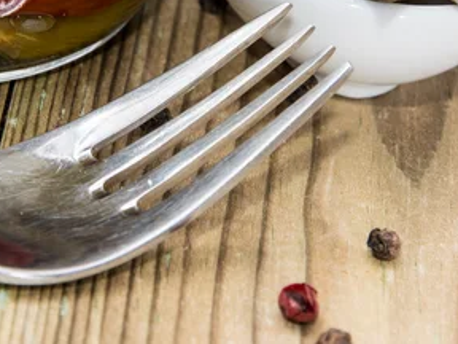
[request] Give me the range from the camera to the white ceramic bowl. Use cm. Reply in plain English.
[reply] About 36.9 cm from the camera.
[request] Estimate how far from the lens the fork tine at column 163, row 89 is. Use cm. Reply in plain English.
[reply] Its depth is about 36.0 cm.
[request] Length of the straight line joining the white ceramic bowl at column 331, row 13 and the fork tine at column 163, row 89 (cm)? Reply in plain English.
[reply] Looks like 3.8 cm.
